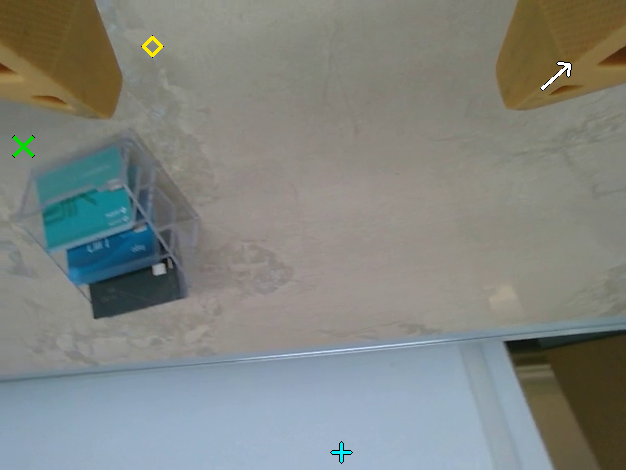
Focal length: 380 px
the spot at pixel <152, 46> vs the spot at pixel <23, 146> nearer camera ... The spot at pixel <152, 46>
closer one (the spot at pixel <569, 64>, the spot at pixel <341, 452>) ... The spot at pixel <569, 64>
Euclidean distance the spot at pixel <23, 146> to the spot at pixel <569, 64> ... 0.367 meters
